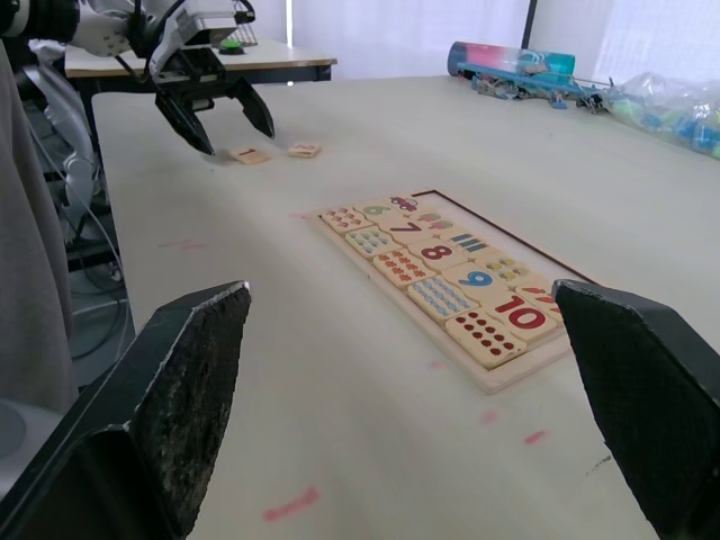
Input: How far is the point at <117, 32> from where the picture was taken?
Output: Around 44.0 centimeters.
Input: I'd like the distance from the camera to the point at <423, 190>.
Output: Around 39.2 centimeters.
Input: Find how much deeper the point at <173, 51> is than the point at <402, 395> in this image.
Output: Around 20.2 centimeters.
Input: depth from camera for the point at <549, 34>
Output: Around 93.7 centimeters.
Input: I want to know how far the point at <358, 191> is from the camera.
Output: Around 38.9 centimeters.
Input: Depth estimate for the point at <165, 408>, please.
Output: Around 6.2 centimeters.
